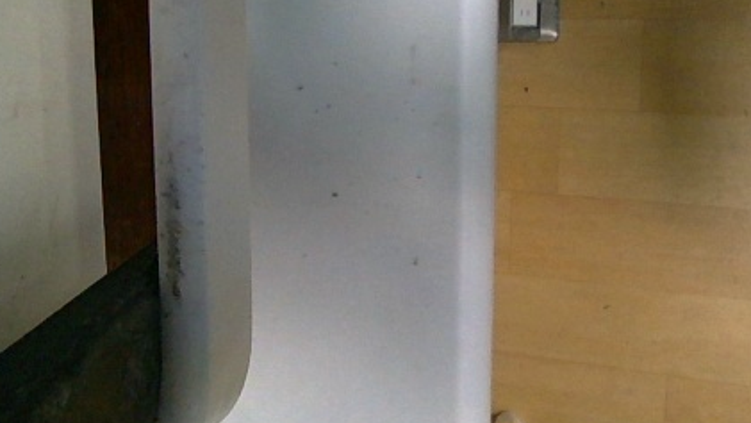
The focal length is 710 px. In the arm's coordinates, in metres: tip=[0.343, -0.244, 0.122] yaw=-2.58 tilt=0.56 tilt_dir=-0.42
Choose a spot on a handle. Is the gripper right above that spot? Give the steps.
Handle: at (198, 61)
Spot straight below the gripper: (638, 120)
Offset right in the image ~ -0.028 m
Offset up in the image ~ 0.028 m
Image right, in the arm's axes = (cos(yaw), sin(yaw)) = (cos(-2.58), sin(-2.58)) = (-0.846, -0.533)
Image up, in the arm's axes = (-sin(yaw), cos(yaw)) = (0.533, -0.846)
Move = offset right * image right + offset up * image up = -0.028 * (-0.846, -0.533) + 0.028 * (0.533, -0.846) = (0.039, -0.009) m
Target = tip + move = (0.343, -0.244) + (0.039, -0.009) = (0.382, -0.253) m
Length of the move = sqrt(0.039**2 + (-0.009)**2) = 0.040 m
Lined up (within 0.02 m)? 0.040 >= 0.02, so no
